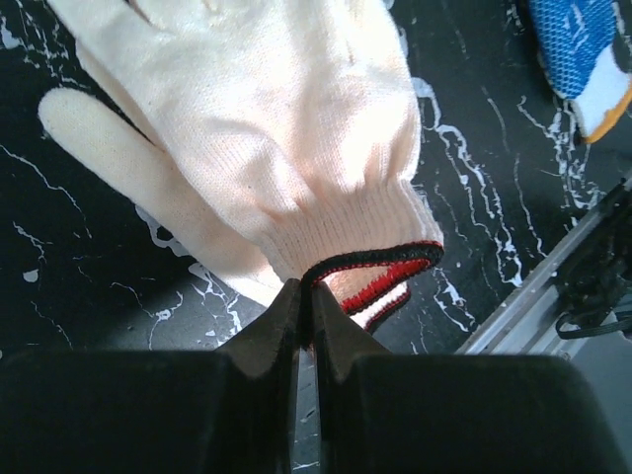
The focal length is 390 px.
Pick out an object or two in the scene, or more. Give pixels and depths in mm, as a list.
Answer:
- glove (267, 128): 161 mm

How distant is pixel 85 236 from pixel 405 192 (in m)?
0.14

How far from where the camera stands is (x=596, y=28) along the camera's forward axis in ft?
1.01

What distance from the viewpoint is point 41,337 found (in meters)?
0.17

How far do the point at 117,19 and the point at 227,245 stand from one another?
10.6 cm

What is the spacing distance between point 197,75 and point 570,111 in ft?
1.02

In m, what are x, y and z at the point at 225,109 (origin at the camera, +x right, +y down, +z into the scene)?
(-0.033, -0.053, 0.156)

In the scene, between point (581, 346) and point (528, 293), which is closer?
point (528, 293)

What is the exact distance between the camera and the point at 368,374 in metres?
0.03

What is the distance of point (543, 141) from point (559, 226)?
7.2 centimetres

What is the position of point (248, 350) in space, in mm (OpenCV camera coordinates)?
(-13, 23, 81)

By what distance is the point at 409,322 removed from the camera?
0.26 meters

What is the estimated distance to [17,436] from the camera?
0.098 ft

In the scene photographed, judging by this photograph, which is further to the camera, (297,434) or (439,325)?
(439,325)

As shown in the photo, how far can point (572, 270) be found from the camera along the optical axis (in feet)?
1.04

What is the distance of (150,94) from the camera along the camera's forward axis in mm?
154

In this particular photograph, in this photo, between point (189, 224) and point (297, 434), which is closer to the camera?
point (189, 224)

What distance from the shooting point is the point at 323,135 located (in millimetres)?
160
